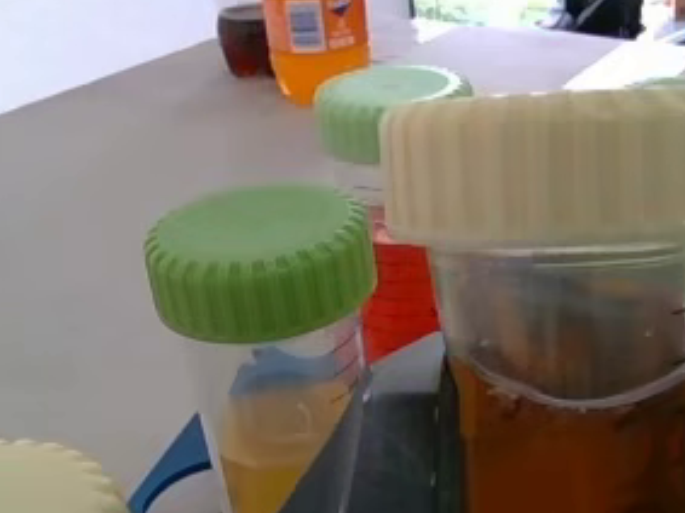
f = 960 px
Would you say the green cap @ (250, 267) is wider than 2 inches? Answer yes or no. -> No.
